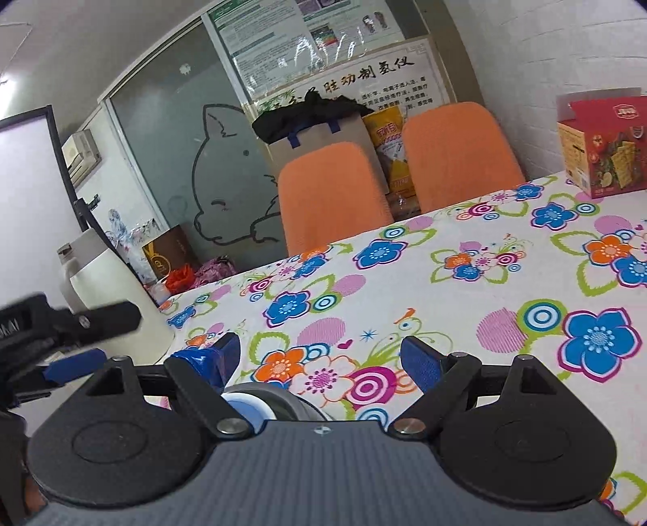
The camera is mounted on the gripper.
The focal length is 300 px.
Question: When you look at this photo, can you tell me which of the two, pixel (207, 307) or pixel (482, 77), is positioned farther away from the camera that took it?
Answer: Pixel (482, 77)

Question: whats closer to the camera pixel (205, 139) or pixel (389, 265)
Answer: Pixel (389, 265)

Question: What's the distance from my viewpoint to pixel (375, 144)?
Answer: Around 126 cm

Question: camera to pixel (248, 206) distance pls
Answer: Around 166 cm

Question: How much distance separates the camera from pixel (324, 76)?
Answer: Around 123 cm

